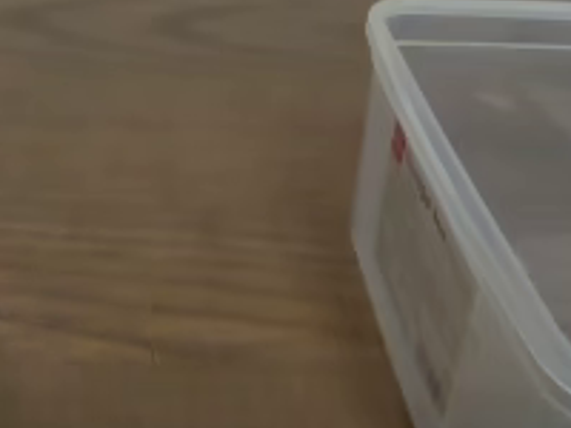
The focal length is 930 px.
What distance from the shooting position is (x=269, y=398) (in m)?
0.313

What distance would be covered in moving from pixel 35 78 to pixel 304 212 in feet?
0.509

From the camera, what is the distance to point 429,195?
0.261m

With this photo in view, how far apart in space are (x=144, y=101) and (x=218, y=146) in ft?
0.163

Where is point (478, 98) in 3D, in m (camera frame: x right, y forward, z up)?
(0.070, 0.357, 0.044)

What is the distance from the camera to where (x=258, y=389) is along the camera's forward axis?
1.031ft

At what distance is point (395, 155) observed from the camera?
0.971 ft

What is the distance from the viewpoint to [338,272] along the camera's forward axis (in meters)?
0.368

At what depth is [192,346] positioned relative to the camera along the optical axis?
0.324 metres

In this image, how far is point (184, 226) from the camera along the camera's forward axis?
37.4 centimetres

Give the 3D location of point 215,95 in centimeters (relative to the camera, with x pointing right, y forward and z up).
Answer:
(-3.6, 45.7, 5.9)

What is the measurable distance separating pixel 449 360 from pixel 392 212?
0.060m

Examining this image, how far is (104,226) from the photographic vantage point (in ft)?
1.200

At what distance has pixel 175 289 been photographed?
34.4 centimetres

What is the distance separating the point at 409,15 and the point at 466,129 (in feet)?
0.202

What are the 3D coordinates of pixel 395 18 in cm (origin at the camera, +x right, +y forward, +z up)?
(3.7, 32.3, 6.7)
